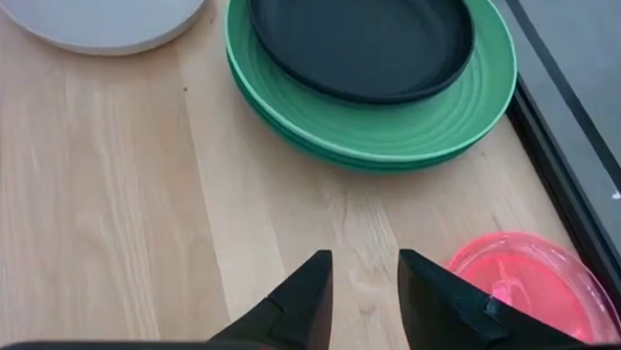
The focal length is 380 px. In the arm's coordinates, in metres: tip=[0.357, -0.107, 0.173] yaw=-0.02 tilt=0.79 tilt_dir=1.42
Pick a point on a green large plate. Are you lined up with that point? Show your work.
Green large plate: at (411, 133)
Going straight down, the gripper lands at: (307, 326)
Error right in the image ≈ 0.073 m
Error up in the image ≈ 0.138 m
Image right, in the arm's axes = (cos(yaw), sin(yaw)) = (cos(-0.02), sin(-0.02)) = (1.000, -0.020)
Image up, in the arm's axes = (-sin(yaw), cos(yaw)) = (0.020, 1.000)
Move = error right * image right + error up * image up = 0.073 * (1.000, -0.020) + 0.138 * (0.020, 1.000) = (0.076, 0.137) m
New position = tip + move = (0.357, -0.107) + (0.076, 0.137) = (0.433, 0.030) m
Distance to move = sqrt(0.076^2 + 0.137^2) = 0.157 m
Lined up (within 0.02 m)? 0.157 >= 0.02, so no
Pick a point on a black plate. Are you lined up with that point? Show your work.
Black plate: at (373, 43)
Going straight down, the gripper lands at: (307, 326)
Error right in the image ≈ 0.047 m
Error up in the image ≈ 0.232 m
Image right, in the arm's axes = (cos(yaw), sin(yaw)) = (cos(-0.02), sin(-0.02)) = (1.000, -0.020)
Image up, in the arm's axes = (-sin(yaw), cos(yaw)) = (0.020, 1.000)
Move = error right * image right + error up * image up = 0.047 * (1.000, -0.020) + 0.232 * (0.020, 1.000) = (0.052, 0.231) m
New position = tip + move = (0.357, -0.107) + (0.052, 0.231) = (0.409, 0.124) m
Distance to move = sqrt(0.052^2 + 0.231^2) = 0.237 m
Lined up (within 0.02 m)? 0.237 >= 0.02, so no
